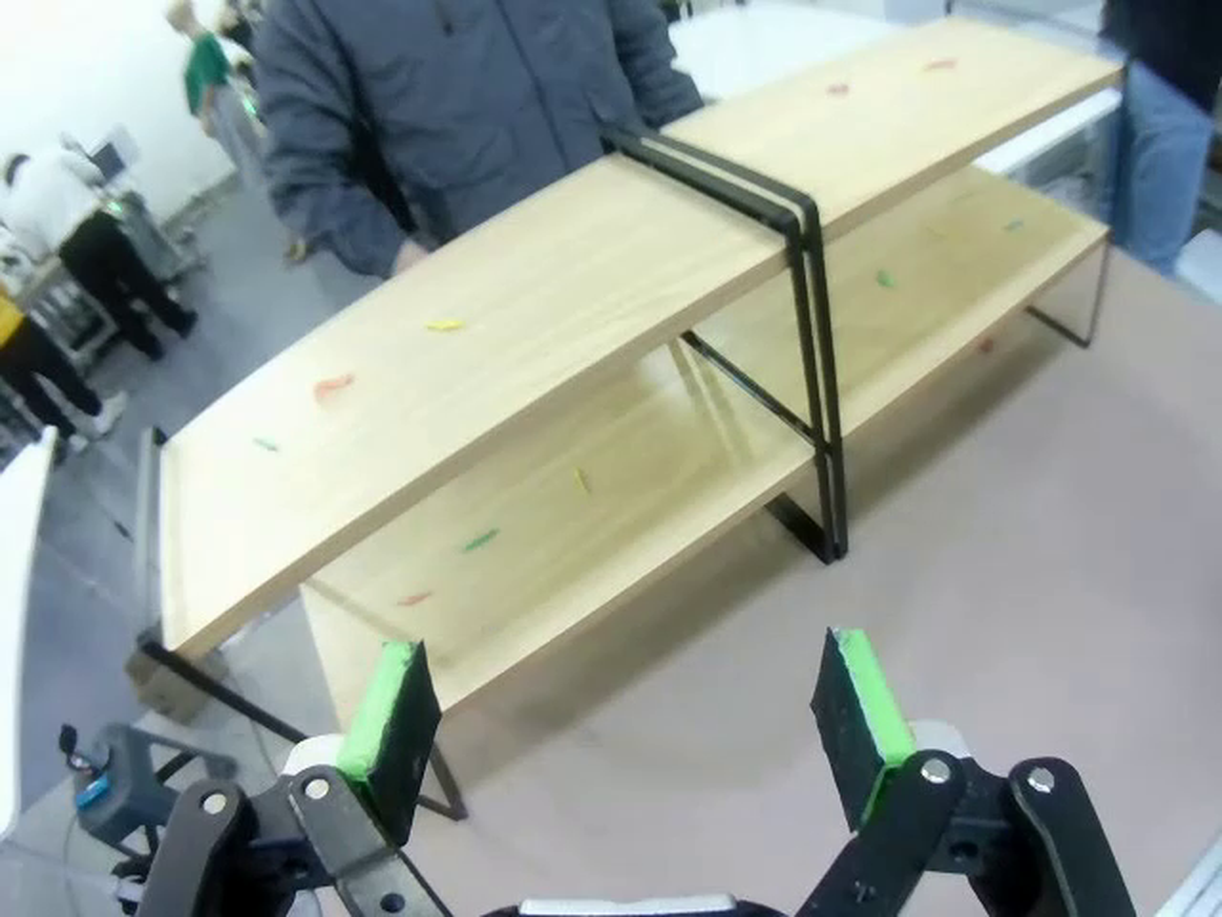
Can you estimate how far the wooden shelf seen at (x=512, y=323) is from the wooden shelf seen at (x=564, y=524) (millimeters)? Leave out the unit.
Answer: 183
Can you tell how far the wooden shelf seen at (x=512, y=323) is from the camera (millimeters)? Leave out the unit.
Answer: 375
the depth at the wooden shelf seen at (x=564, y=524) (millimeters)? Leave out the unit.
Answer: 511
